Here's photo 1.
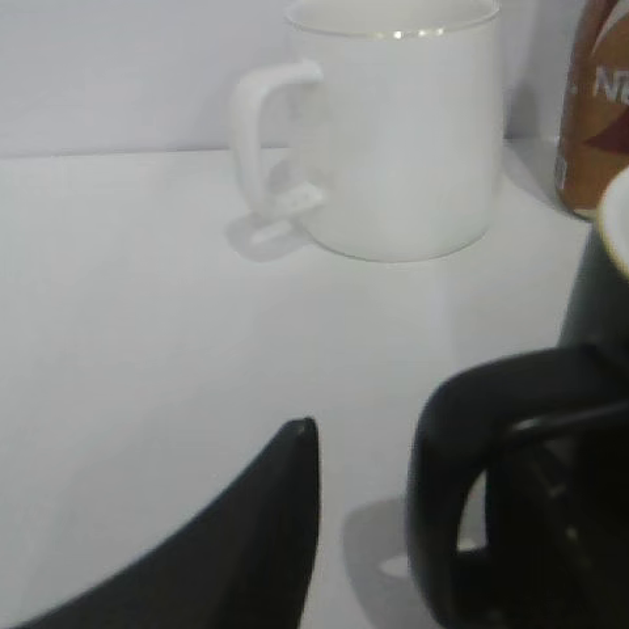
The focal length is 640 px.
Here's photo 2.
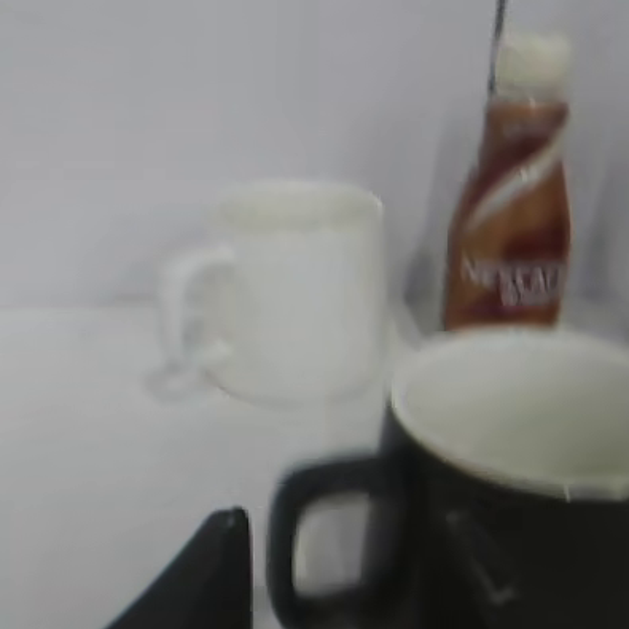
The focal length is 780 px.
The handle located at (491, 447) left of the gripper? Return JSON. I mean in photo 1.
{"answer": false}
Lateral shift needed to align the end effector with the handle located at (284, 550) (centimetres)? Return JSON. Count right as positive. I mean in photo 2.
{"right_cm": -1.2}
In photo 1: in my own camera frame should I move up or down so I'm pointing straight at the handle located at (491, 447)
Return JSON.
{"answer": "up"}
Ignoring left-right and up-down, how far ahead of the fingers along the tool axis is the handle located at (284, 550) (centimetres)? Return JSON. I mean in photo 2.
{"answer_cm": 7.4}
